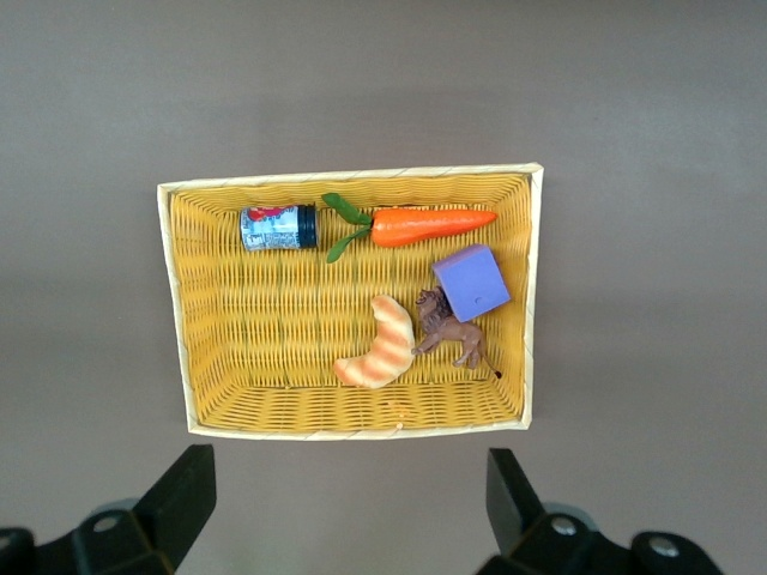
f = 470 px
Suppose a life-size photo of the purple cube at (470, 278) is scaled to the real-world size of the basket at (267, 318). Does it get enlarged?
yes
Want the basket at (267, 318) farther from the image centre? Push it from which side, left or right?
right
